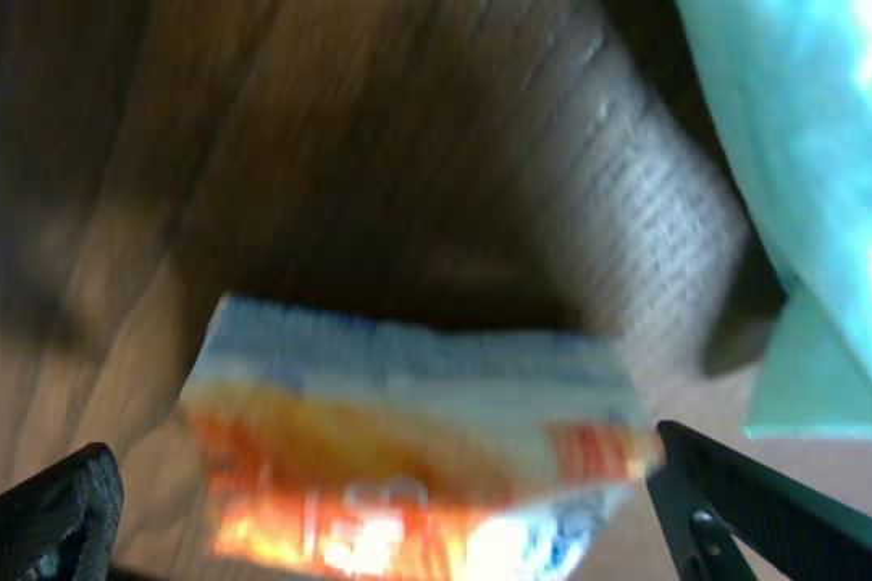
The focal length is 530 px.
distance from fingertips to the small orange foil snack packet at pixel 393,422 = 2 centimeters
